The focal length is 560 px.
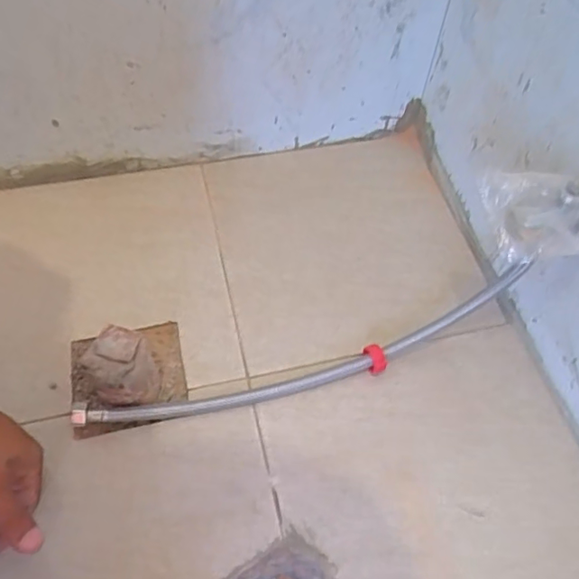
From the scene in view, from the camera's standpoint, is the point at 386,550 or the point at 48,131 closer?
the point at 386,550

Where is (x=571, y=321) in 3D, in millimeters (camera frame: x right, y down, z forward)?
(251, 29, 499)

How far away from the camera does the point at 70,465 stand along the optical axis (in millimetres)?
493

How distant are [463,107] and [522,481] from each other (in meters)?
0.390

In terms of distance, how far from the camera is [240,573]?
45.2cm

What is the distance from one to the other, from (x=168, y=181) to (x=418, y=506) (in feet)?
1.514

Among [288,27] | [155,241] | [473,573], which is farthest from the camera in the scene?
[155,241]

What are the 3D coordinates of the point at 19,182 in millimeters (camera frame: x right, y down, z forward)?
(-323, -128, 670)

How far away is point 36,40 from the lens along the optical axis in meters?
0.524

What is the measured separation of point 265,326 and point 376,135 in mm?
311

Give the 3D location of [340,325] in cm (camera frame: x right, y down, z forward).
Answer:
(5.3, 3.7, 58.1)

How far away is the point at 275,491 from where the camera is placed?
1.597 feet

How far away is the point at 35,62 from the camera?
538mm

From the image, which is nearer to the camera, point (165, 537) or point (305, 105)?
point (165, 537)

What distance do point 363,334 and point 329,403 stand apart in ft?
0.270

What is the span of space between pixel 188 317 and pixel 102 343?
0.108 m

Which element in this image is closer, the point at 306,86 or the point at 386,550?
the point at 386,550

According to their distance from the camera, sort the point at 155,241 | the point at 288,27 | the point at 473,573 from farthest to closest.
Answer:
the point at 155,241 > the point at 288,27 > the point at 473,573

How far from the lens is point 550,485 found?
1.620ft

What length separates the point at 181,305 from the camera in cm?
58.8

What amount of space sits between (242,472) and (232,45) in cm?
42.6

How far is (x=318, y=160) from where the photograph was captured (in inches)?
27.96

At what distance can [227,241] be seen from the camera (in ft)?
2.100
